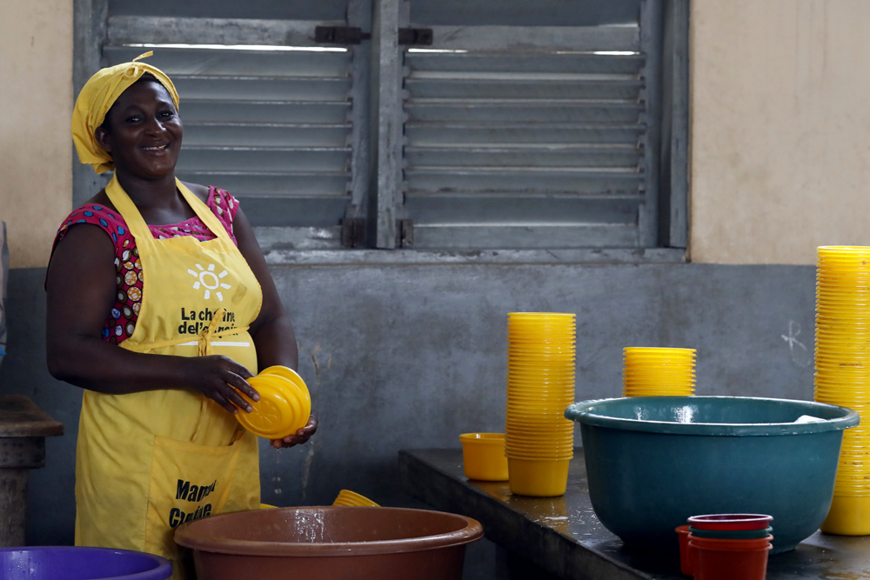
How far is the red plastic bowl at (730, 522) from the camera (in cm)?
377.3
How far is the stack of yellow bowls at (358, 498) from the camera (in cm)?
465.9
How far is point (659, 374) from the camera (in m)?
4.509
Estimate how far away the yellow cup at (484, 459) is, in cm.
487.1
